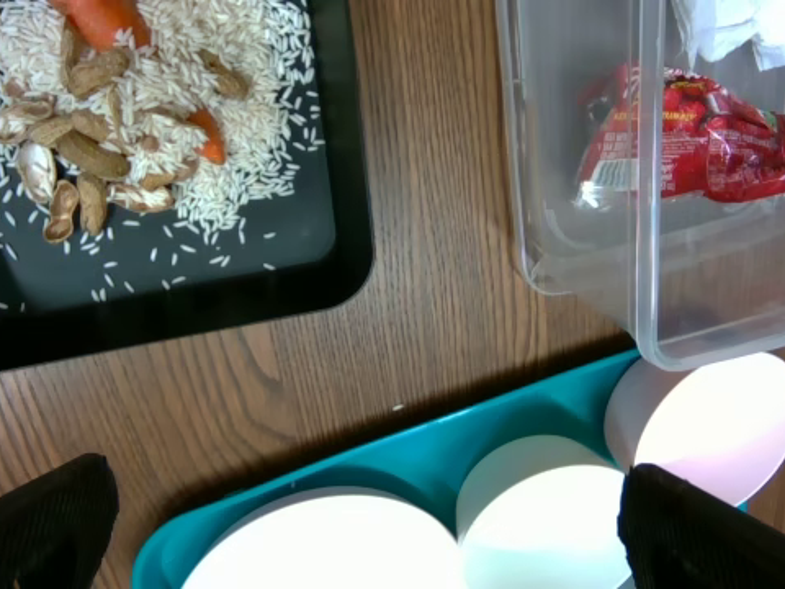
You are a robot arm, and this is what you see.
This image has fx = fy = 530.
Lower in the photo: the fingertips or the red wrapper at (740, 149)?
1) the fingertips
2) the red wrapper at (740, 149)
1) the fingertips
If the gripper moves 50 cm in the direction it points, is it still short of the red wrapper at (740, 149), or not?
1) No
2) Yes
1) No
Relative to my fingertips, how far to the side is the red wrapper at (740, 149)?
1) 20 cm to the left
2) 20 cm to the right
2) 20 cm to the right
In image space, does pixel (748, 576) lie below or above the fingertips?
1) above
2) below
2) below
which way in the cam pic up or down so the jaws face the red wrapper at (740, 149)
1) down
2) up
2) up
